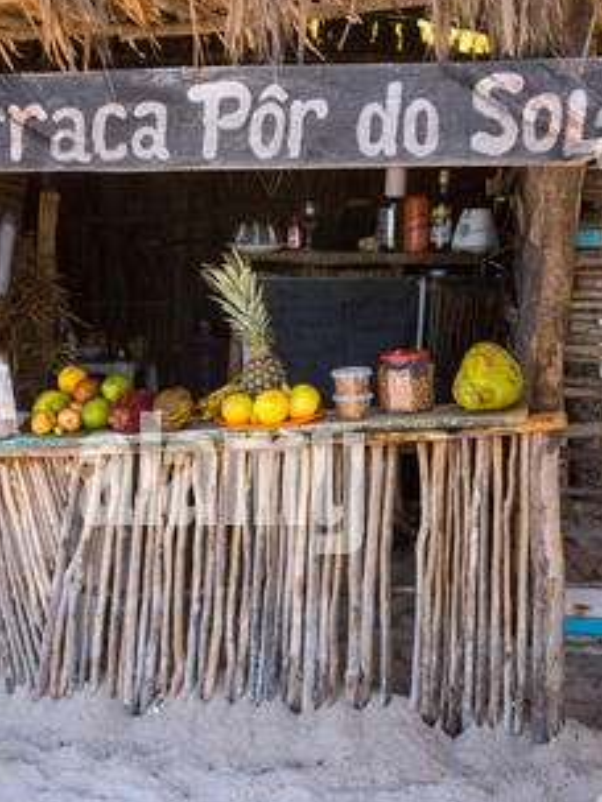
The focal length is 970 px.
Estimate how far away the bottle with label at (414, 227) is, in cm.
546.5
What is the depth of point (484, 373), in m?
3.480
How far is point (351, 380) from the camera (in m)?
3.598
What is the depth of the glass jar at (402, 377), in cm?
365.4
